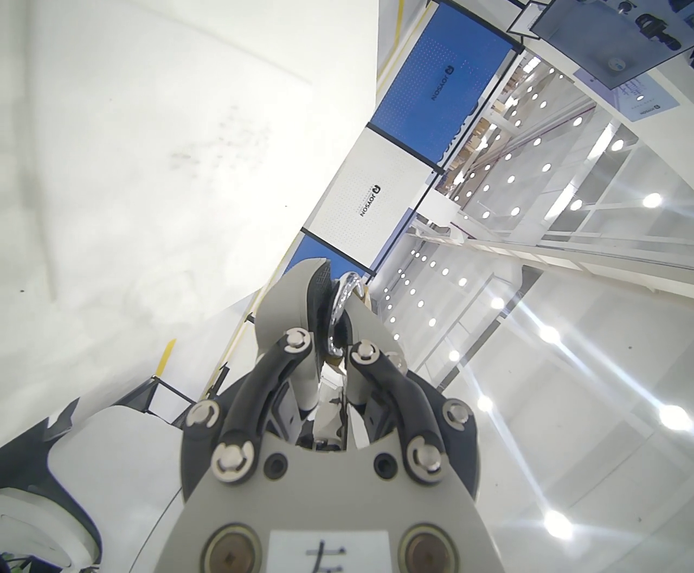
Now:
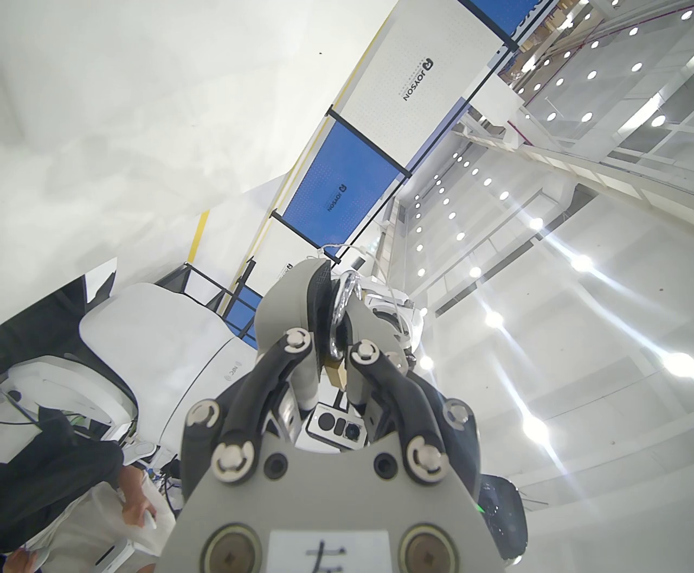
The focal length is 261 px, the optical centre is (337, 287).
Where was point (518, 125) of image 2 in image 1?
[459, 224]
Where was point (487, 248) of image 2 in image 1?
[459, 331]
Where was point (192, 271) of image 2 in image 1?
[159, 385]
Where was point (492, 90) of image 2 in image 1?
[433, 199]
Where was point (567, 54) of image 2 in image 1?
[487, 167]
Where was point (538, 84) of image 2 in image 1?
[469, 191]
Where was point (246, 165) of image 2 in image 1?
[226, 288]
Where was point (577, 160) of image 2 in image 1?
[516, 246]
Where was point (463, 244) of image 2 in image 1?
[437, 330]
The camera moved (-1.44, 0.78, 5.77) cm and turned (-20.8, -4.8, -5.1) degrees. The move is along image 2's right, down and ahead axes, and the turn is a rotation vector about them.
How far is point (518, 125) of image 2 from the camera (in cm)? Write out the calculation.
Match in image 1: (459, 224)
Lens distortion: too large to triangulate
Depth ≈ 735.5 cm
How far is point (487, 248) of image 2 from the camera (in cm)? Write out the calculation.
Match in image 1: (459, 331)
Lens distortion: small
Without the rotation = (459, 331) rotated by (20.8, 4.8, 5.1) degrees = (486, 247)
Disparity in x = 486 − 487 = -1 px, too small to triangulate
Depth ≈ 832.7 cm
